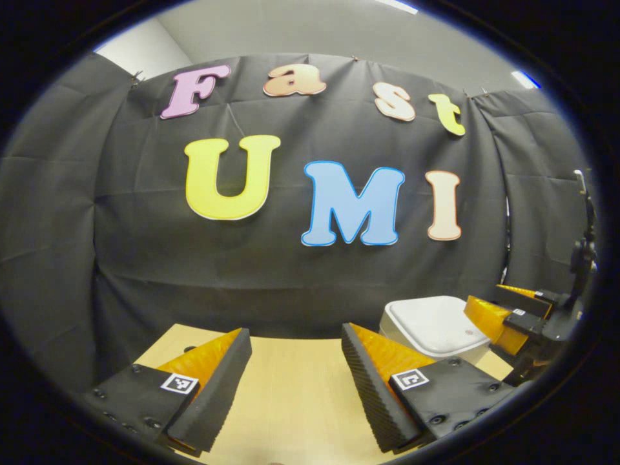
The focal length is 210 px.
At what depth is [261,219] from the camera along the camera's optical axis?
0.717 meters

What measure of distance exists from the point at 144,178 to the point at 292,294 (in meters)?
0.821

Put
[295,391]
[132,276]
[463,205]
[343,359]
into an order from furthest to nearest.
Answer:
[463,205], [132,276], [343,359], [295,391]

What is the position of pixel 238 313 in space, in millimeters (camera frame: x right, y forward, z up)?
(-282, 738, -372)

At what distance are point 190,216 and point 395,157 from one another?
0.845 metres

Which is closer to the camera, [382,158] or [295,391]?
[295,391]

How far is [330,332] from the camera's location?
2.579 ft

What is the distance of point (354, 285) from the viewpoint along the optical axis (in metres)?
0.776

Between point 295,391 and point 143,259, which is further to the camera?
point 143,259

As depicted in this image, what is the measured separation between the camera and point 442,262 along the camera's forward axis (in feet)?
2.637

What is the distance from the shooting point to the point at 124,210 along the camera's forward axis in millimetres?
617

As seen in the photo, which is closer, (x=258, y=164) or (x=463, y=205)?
(x=258, y=164)

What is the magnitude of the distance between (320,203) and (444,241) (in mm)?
595

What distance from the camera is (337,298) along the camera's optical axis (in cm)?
77.4

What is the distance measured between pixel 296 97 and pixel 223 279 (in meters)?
0.885

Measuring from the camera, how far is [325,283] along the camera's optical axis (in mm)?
763

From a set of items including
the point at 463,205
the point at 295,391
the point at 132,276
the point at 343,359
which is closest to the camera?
the point at 295,391

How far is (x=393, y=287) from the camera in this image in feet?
2.609

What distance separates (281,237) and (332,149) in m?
0.422

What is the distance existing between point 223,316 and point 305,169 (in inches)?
28.98

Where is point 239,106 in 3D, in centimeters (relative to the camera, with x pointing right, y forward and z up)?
(-27.2, 66.6, 59.0)

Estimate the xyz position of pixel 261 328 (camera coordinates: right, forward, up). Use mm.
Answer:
(-195, 756, -453)

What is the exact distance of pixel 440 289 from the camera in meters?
0.815
